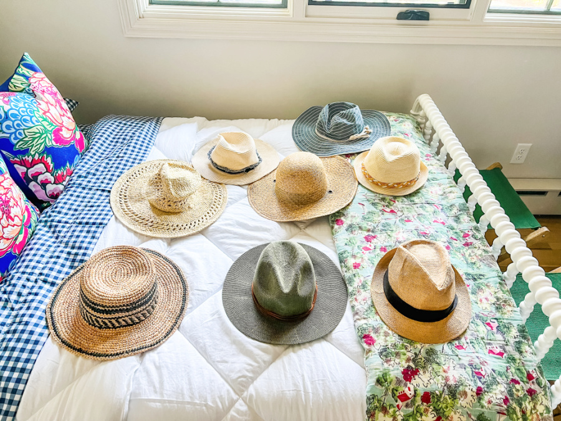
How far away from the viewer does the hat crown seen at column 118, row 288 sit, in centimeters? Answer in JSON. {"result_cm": 139.1}
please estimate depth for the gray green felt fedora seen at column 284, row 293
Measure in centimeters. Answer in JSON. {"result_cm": 139.4}
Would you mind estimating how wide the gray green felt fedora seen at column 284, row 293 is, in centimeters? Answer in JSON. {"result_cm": 31.8}
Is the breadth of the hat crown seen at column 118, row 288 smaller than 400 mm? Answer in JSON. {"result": true}
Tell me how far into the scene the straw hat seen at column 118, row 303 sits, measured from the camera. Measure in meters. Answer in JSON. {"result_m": 1.365}
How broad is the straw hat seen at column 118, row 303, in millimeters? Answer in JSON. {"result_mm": 359}
